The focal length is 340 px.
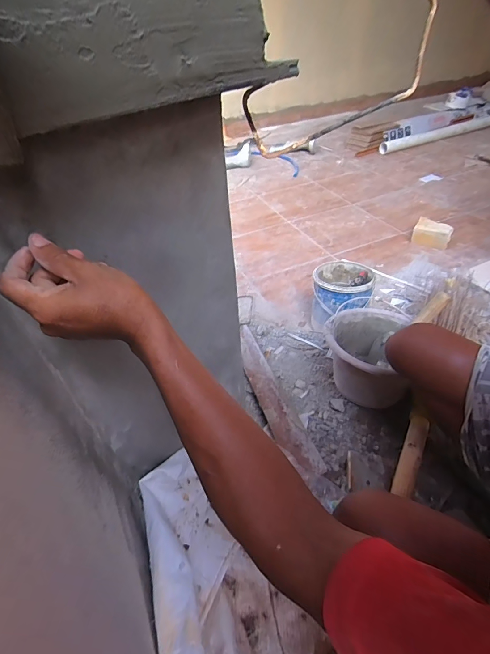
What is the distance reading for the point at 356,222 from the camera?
63.41 inches

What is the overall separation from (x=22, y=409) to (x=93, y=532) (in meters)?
0.180

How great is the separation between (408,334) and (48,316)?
517 millimetres

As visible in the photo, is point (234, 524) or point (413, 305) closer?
point (234, 524)

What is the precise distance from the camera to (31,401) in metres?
0.322

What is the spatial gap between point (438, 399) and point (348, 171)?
1867 millimetres

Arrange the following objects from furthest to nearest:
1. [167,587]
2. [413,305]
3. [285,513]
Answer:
[413,305] > [167,587] > [285,513]

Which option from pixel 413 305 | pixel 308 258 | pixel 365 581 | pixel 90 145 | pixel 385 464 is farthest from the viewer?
pixel 308 258

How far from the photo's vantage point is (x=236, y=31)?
11.56 inches

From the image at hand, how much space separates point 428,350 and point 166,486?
1.696 ft

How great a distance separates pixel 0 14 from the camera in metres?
0.229

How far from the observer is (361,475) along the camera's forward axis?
0.670 metres

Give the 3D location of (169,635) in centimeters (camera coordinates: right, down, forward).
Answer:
(-8.7, 35.8, 39.7)

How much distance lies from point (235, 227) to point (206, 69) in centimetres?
138.8

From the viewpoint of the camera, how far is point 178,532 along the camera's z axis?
61.6 cm

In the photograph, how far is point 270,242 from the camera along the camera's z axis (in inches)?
61.30

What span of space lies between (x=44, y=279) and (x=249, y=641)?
0.573 metres

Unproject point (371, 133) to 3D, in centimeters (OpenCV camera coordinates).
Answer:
(82.1, -126.0, 222.9)

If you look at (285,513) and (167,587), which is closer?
(285,513)

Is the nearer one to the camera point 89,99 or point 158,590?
point 89,99

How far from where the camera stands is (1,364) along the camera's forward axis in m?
0.290

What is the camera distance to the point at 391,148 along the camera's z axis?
7.128 ft

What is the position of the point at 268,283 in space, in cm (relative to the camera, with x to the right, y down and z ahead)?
(9.3, -16.8, 133.4)
